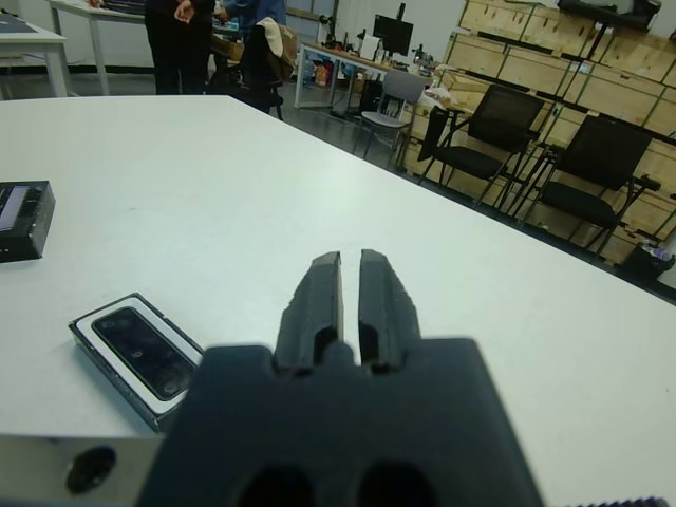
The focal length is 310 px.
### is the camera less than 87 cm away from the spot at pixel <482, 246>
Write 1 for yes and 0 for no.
1

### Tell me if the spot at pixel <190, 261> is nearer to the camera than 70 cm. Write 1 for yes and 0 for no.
1

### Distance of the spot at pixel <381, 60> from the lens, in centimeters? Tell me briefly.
The spot at pixel <381, 60> sits about 339.7 cm away.

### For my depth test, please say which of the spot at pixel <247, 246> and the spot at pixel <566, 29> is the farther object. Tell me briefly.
The spot at pixel <566, 29> is the more distant one.

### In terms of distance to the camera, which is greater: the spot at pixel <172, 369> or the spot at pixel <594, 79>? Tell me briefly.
I'd go with the spot at pixel <594, 79>.

